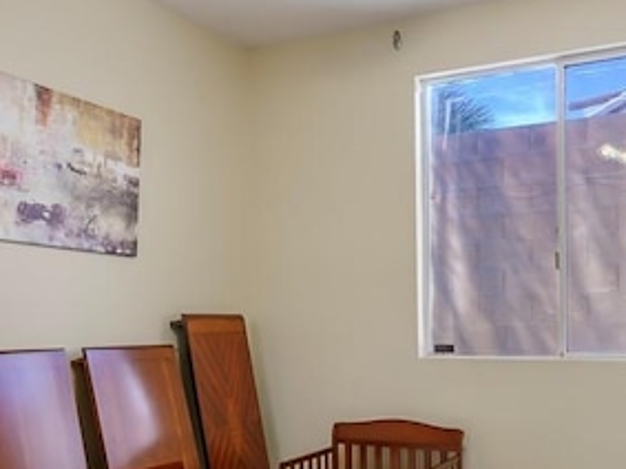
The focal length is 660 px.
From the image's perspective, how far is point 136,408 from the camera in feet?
10.6

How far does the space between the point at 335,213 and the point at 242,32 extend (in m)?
1.15

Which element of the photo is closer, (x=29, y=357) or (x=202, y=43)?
(x=29, y=357)

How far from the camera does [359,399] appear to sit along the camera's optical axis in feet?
11.9

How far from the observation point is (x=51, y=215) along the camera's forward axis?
317 cm

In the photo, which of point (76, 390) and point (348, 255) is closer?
point (76, 390)

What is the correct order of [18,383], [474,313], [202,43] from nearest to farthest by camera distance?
[18,383] → [474,313] → [202,43]

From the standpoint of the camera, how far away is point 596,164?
10.2ft

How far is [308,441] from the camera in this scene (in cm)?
377

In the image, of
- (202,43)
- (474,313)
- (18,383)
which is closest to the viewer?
(18,383)

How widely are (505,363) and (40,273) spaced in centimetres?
214

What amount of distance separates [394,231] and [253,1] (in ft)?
4.42

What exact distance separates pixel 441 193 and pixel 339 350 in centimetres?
104

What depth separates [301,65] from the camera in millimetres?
4079

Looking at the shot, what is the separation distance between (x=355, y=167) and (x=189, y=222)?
0.95m

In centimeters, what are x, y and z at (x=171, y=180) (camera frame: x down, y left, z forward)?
(-26, 70, 376)

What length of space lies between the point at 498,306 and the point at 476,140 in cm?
89

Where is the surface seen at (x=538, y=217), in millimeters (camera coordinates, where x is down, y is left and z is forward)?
(-88, -1142, 3247)

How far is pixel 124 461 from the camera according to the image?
10.0 ft

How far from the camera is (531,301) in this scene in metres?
3.20

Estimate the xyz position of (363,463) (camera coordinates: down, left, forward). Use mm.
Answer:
(1213, -270, 3415)

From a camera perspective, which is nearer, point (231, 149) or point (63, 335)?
point (63, 335)

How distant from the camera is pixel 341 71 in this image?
12.8 feet
